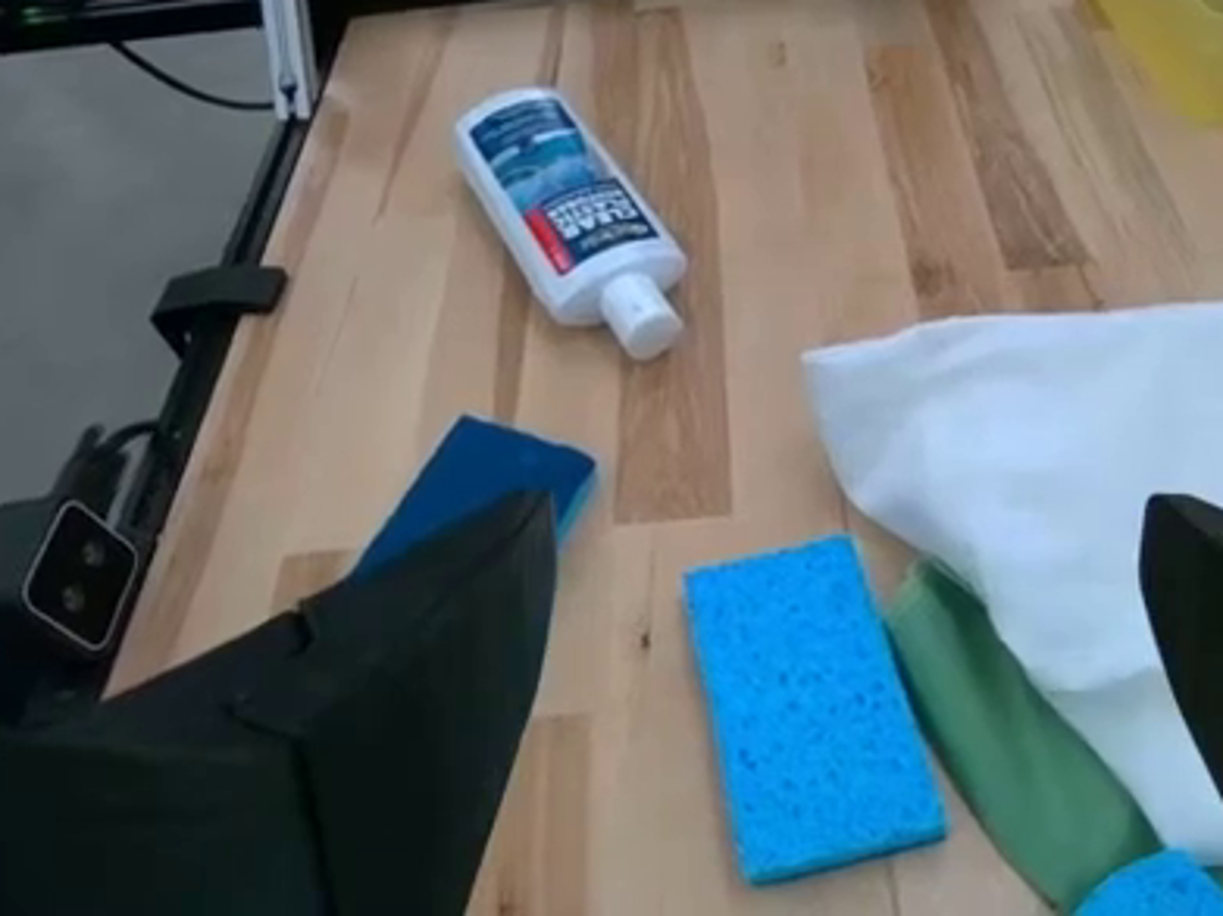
(1) Tell me how wide the bottle @ [573, 217] is.
Solution: Approximately 2.6in.
(2) If I'm looking through this camera, how far away is the light-blue sponge @ [830, 786]?
Solution: Maybe 12.2in.
(3) Which object has the greater depth, the bottle @ [573, 217] or the green cloth?
Solution: The more distant is the bottle.
